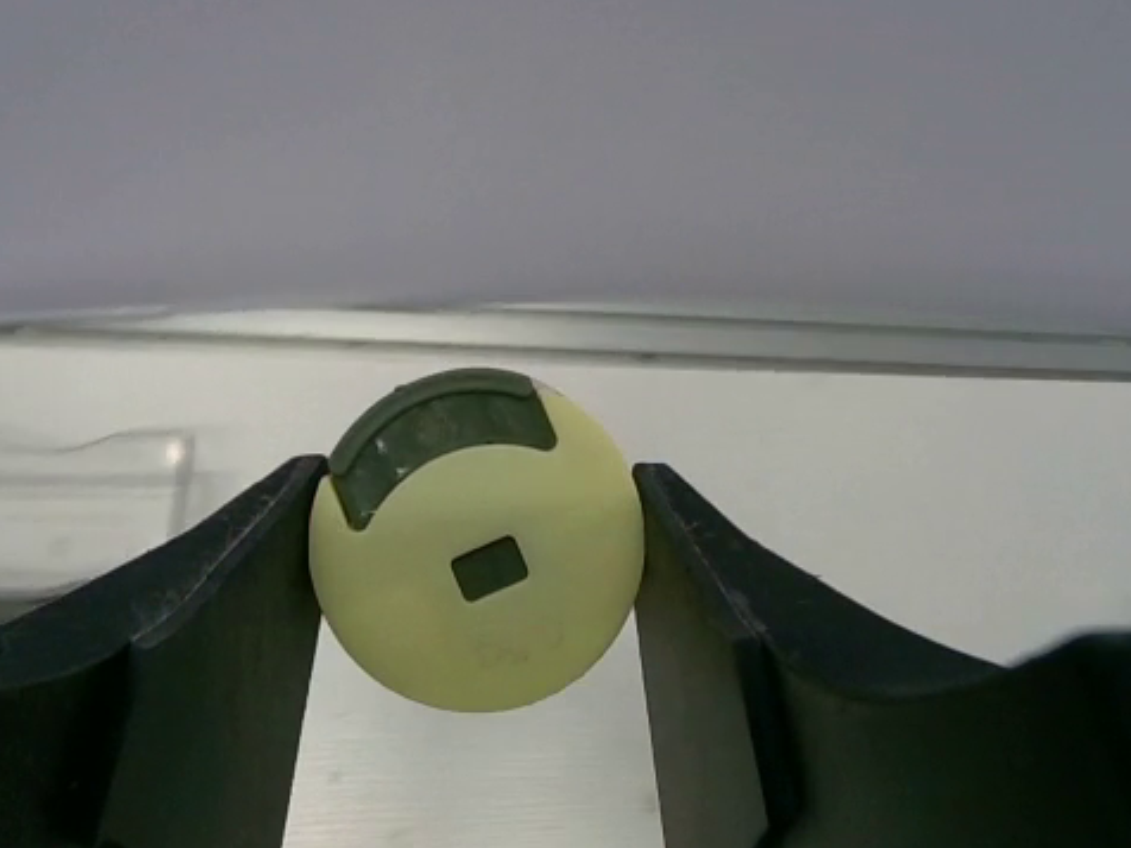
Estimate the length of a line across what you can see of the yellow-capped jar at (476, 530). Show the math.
Real size ≈ 4.7 cm
Edges: (476, 371), (476, 709)
Apparent size = 709 − 371 = 338 px
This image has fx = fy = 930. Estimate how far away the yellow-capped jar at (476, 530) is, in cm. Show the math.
Depth = focal length × real size ÷ apparent size = 930 × 4.7 ÷ 338 = 12.9 cm
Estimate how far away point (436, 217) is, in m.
0.528
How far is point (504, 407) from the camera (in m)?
0.133
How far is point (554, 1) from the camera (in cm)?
39.3
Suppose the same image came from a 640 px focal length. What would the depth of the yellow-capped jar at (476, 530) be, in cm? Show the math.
Depth = focal length × real size ÷ apparent size = 640 × 4.7 ÷ 338 = 8.9 cm
